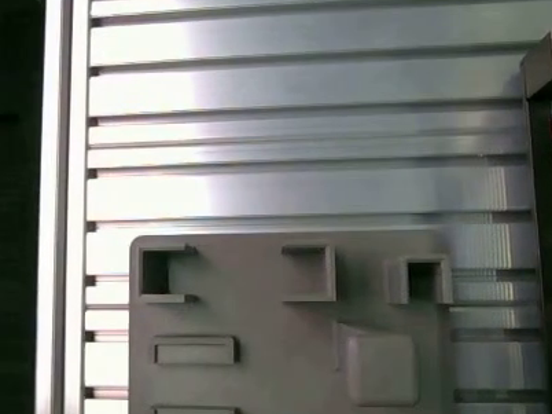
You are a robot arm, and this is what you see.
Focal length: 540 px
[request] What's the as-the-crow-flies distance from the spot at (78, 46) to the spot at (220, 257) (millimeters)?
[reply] I'd say 198 millimeters.
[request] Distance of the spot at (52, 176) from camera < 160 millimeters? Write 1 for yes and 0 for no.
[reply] 0
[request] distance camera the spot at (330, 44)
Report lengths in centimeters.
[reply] It's about 40.8 centimeters away.
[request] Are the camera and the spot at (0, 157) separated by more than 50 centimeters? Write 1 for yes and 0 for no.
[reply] 1
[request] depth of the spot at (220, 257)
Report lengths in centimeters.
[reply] It's 37.8 centimeters away.
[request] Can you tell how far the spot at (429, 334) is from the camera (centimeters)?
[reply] About 37.0 centimeters.
